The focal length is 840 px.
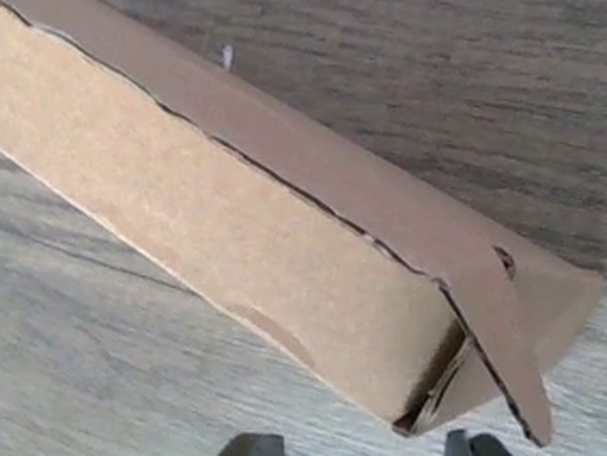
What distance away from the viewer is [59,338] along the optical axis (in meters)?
0.32

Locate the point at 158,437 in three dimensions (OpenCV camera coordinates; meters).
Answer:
(-0.050, 0.072, 0.297)

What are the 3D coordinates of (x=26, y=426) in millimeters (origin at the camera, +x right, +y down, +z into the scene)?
(-102, 74, 321)

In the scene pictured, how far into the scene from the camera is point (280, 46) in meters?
0.29

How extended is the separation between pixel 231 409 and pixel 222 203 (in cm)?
16.1

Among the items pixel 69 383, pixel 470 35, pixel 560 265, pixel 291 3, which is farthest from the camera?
pixel 69 383

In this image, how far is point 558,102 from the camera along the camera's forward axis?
0.25 m

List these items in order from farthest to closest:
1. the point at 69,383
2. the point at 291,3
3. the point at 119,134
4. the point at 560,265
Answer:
the point at 69,383, the point at 291,3, the point at 560,265, the point at 119,134

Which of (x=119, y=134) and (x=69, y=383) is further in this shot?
(x=69, y=383)

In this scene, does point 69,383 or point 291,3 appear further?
point 69,383

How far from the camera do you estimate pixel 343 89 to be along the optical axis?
279 mm

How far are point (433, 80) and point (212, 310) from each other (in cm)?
10.8

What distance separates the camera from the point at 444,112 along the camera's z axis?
0.26 meters

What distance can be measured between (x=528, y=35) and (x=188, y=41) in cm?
12.4

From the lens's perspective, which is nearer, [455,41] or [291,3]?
[455,41]

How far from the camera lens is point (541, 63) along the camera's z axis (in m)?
0.25

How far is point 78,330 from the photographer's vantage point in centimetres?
31.5

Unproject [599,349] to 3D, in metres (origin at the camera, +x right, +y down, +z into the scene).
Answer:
(0.085, 0.035, 0.238)

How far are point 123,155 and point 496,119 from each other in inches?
5.60

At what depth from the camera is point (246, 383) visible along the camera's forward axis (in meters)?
0.28

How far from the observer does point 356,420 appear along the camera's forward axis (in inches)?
10.52

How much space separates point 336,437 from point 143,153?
151mm

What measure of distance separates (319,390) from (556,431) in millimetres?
75
